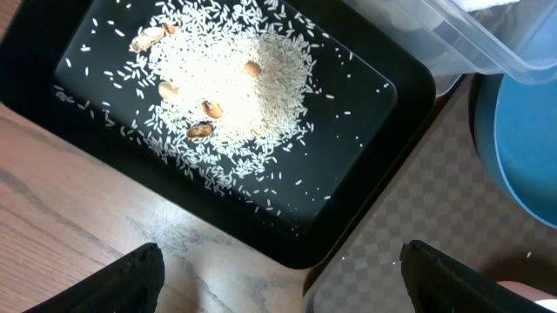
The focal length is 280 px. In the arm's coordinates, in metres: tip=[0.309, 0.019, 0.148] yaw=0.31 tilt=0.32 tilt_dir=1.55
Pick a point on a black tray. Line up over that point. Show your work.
Black tray: at (351, 169)
Going straight down, the gripper lands at: (259, 168)
Offset right in the picture ~ 0.082 m
Offset up in the picture ~ -0.001 m
Picture right, in the arm's axes = (cos(yaw), sin(yaw)) = (cos(0.31), sin(0.31)) = (0.952, 0.305)
Picture up, in the arm's axes = (-sin(yaw), cos(yaw)) = (-0.305, 0.952)
Move = offset right * picture right + offset up * picture up = 0.082 * (0.952, 0.305) + (-0.001) * (-0.305, 0.952) = (0.078, 0.024) m
Target = tip + move = (0.309, 0.019) + (0.078, 0.024) = (0.387, 0.043) m
Distance to move = sqrt(0.078**2 + 0.024**2) = 0.082 m
Lined up already (within 0.02 m)? 0.082 >= 0.02, so no
